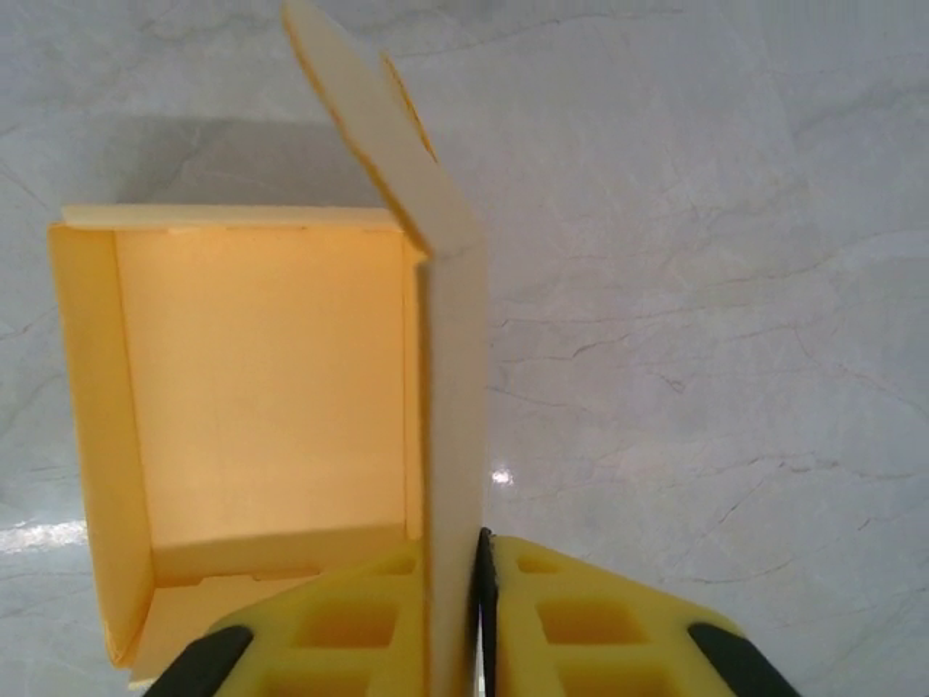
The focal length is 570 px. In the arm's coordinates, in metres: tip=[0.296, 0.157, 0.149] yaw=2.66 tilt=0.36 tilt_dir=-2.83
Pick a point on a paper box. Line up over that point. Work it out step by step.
Paper box: at (262, 392)
Spot straight below the gripper: (374, 373)
Error right in the picture ≈ -0.042 m
Error up in the picture ≈ -0.004 m
Picture right, in the arm's axes = (cos(yaw), sin(yaw)) = (cos(2.66), sin(2.66)) = (-0.886, 0.463)
Picture up, in the arm's axes = (-sin(yaw), cos(yaw)) = (-0.463, -0.886)
Move = error right × picture right + error up × picture up = -0.042 × (-0.886, 0.463) + (-0.004) × (-0.463, -0.886) = (0.039, -0.016) m
New position = tip + move = (0.296, 0.157) + (0.039, -0.016) = (0.335, 0.141) m
Distance to move = √(0.039² + (-0.016)²) = 0.042 m
Lined up to begin with (within 0.02 m)? 0.042 ≥ 0.02, so no
